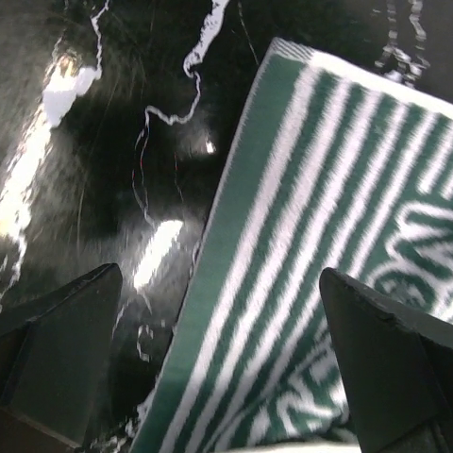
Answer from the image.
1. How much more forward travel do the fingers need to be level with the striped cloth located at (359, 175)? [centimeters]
5.3cm
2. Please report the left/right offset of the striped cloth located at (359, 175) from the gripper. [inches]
2.6in right
